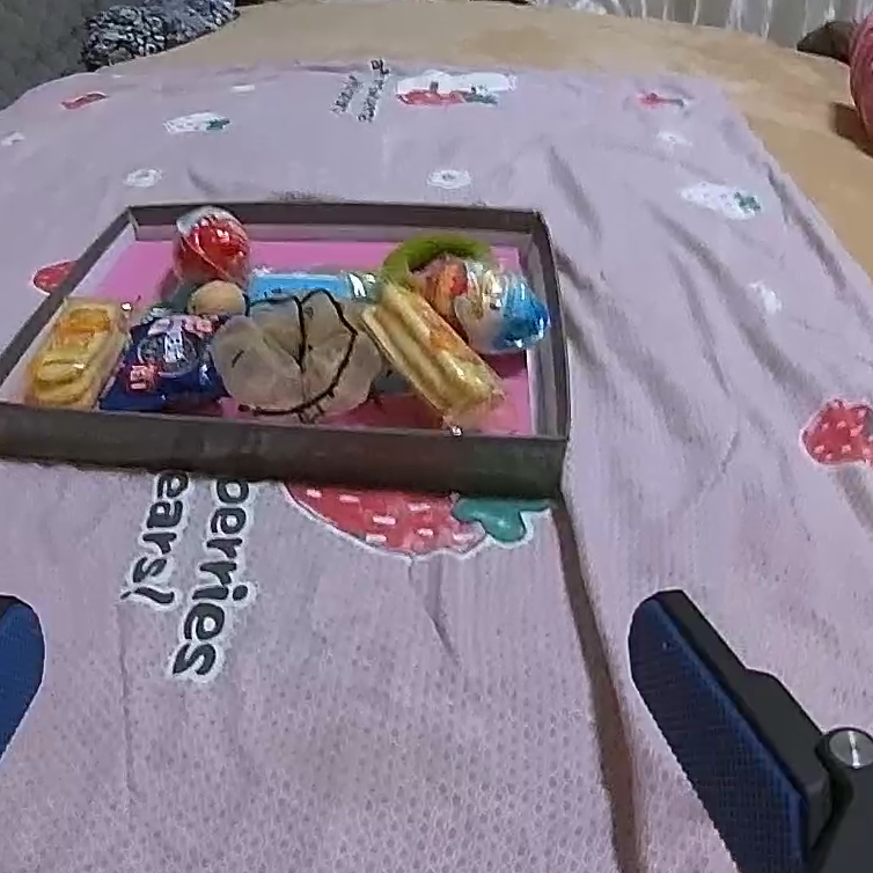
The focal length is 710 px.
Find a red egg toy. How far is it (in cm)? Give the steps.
Position in the image: (215, 246)
Endpoints: (176, 242), (249, 248)
Size in pixels = √((249 - 176)² + (248 - 242)²) = 73 px
Actual size ≈ 4.6 cm
Distance = focal length · actual size / size in pixels = 710 · 4.6 / 73 = 44.7 cm
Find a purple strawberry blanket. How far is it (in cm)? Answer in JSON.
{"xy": [402, 836], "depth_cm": 18.9}
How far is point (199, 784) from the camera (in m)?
0.206
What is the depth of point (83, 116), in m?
0.782
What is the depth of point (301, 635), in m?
0.258
